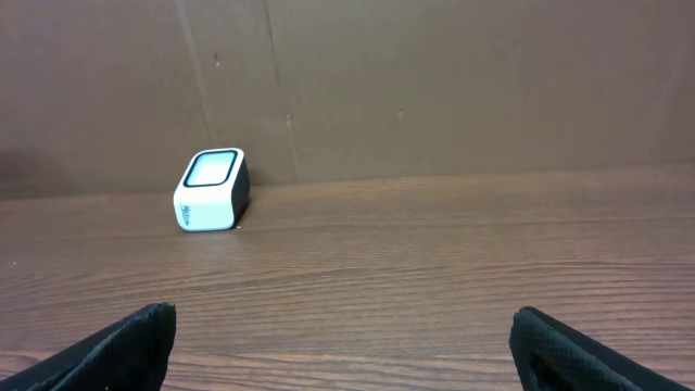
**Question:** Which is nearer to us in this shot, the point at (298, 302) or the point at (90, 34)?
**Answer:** It looks like the point at (298, 302) is nearer.

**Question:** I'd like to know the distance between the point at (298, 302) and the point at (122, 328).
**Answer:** Estimated: 30.5 centimetres.

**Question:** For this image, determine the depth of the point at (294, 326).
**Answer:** It's roughly 34.0 centimetres from the lens.

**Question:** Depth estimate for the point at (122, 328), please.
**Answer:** Estimated at 7.6 centimetres.

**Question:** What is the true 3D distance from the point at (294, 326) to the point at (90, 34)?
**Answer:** Somewhere around 59.7 centimetres.

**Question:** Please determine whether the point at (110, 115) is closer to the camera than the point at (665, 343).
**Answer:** No.

